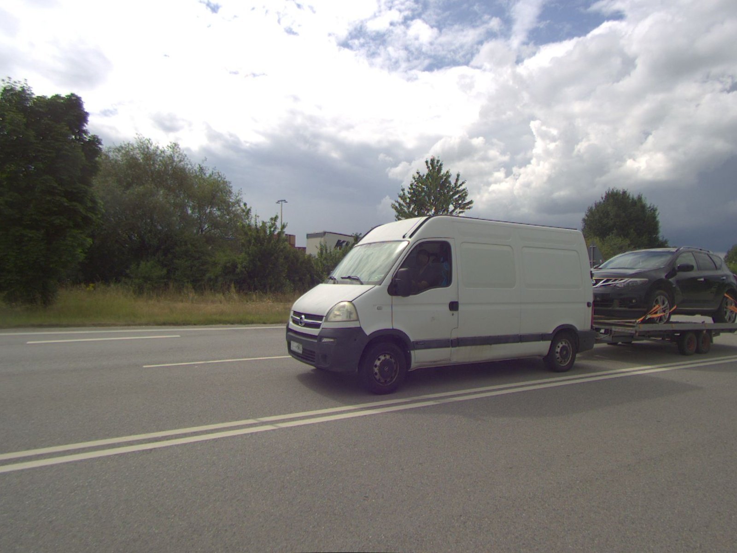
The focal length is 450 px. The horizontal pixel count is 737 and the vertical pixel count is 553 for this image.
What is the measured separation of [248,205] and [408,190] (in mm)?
10356

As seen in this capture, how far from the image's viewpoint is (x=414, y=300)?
20.6 ft

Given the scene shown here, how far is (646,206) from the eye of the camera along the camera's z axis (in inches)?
2202

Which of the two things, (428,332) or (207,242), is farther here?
(207,242)

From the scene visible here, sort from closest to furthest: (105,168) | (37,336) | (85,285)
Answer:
(37,336) → (85,285) → (105,168)

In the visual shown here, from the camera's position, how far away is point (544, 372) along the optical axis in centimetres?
735

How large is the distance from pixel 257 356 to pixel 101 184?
23.4 meters

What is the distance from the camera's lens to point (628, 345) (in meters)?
10.6

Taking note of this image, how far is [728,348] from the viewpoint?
10490 mm

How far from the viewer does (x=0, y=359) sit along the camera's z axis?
696 centimetres

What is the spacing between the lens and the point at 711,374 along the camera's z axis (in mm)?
7543

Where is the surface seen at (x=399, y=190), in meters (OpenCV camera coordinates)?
(2.07, -5.52, 30.52)

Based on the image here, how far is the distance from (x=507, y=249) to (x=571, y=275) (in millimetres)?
1579

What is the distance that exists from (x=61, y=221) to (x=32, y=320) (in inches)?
218

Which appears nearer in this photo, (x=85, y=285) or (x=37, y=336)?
(x=37, y=336)

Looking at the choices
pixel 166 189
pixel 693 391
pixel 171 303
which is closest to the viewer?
pixel 693 391

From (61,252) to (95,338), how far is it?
365 inches

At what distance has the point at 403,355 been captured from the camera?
6219mm

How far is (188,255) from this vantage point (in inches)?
1054

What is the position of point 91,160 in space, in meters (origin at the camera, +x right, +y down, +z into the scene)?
(-11.32, -4.54, 18.13)

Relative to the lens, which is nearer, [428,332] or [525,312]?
[428,332]

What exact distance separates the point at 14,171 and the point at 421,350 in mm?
19222

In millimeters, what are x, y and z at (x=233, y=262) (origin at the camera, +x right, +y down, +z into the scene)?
(-8249, -797, 27430)
